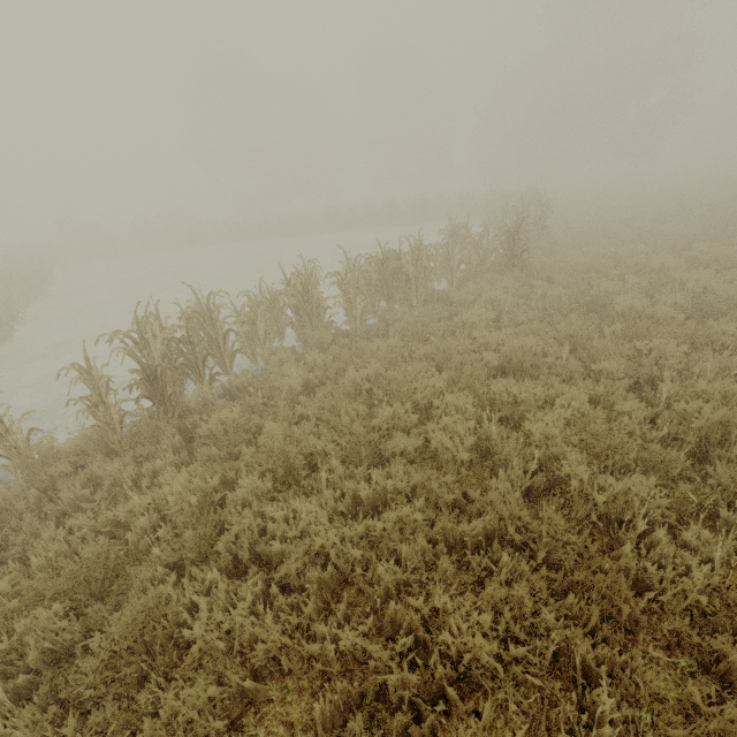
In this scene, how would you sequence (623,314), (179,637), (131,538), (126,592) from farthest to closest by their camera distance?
(623,314)
(131,538)
(126,592)
(179,637)

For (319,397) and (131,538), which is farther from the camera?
(319,397)

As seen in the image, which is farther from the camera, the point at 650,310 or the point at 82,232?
the point at 82,232

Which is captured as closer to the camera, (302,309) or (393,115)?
(302,309)

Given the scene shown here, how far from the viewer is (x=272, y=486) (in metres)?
4.29

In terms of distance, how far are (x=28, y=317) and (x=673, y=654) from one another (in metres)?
22.6

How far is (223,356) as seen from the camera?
25.2 ft

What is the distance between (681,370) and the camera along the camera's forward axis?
18.4ft

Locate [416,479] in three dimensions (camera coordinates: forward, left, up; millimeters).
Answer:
(3779, -490, -1140)

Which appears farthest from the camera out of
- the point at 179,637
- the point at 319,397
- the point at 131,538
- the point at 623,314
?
the point at 623,314

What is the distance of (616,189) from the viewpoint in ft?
90.3

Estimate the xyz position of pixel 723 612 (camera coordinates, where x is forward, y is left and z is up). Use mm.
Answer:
(2561, -2469, -1692)

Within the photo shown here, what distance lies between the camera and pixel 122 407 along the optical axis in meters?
7.44

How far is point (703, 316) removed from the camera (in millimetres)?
6895

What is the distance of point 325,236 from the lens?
28.2 m

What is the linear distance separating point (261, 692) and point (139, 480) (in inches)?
130

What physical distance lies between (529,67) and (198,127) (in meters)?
34.5
